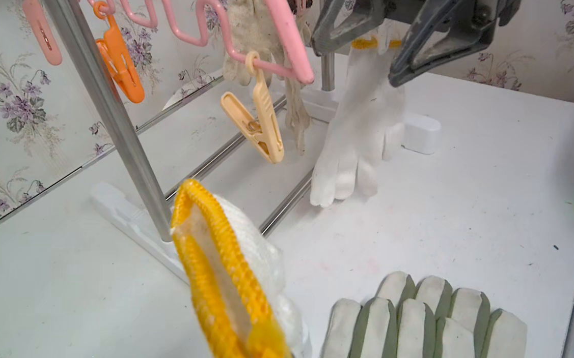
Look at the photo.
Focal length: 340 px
**is the point at column 277, row 340 behind the point at column 202, row 141 depth-wise
A. No
B. Yes**
A. No

**is the point at column 560, row 67 behind the point at column 524, row 155 depth-wise
A. Yes
B. No**
A. Yes

**is the point at column 109, row 89 behind the point at column 546, row 268 depth-wise
A. No
B. Yes**
A. No

**How far does the camera sit from the point at column 538, row 335?
A. 192 mm
B. 351 mm
C. 641 mm**
B. 351 mm

